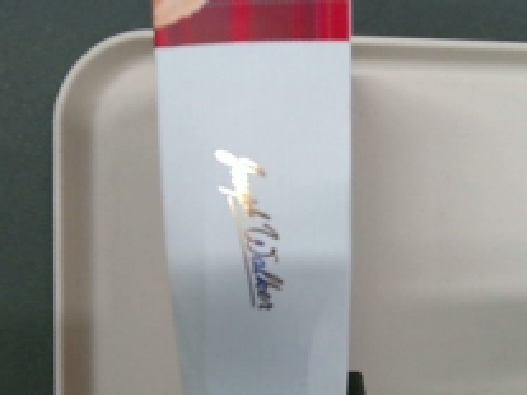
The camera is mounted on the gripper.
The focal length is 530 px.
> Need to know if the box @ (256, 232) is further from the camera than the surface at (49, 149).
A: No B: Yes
A
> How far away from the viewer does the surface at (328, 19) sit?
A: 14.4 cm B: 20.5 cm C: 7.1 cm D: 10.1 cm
D
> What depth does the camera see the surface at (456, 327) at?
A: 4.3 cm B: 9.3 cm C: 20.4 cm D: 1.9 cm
C
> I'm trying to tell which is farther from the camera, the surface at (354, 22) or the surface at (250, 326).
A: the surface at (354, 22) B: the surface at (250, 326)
A
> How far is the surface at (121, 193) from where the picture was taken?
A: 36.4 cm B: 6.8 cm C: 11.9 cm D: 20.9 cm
D
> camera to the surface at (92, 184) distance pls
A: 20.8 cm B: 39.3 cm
A
